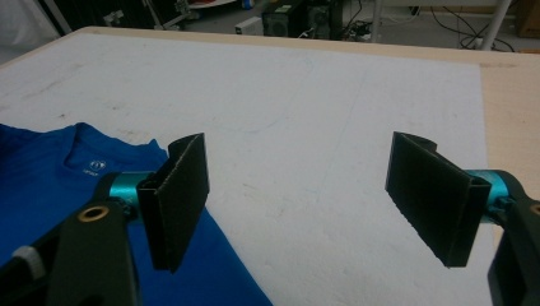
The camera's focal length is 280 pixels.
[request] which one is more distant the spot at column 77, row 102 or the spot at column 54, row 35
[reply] The spot at column 54, row 35
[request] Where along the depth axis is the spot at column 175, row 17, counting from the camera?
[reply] 230 centimeters
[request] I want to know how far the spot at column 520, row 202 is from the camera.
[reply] 7 centimeters
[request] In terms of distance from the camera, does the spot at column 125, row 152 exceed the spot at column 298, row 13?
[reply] Nope
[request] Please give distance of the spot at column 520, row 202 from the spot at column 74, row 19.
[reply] 212 centimeters
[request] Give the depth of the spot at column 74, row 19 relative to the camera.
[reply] 161 centimeters
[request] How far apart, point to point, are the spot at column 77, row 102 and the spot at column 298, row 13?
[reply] 148 centimeters
